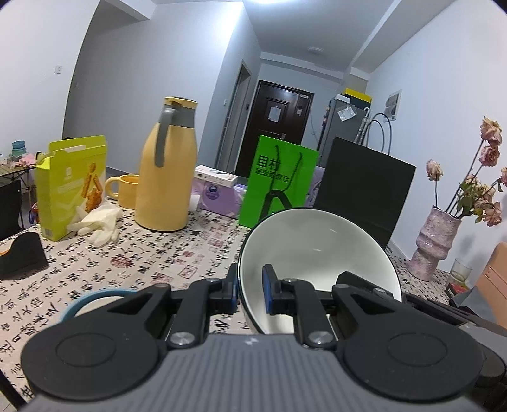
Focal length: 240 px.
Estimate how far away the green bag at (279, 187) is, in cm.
70.8
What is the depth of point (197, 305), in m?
0.080
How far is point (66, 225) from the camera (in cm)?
40.2
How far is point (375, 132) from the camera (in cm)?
256.1
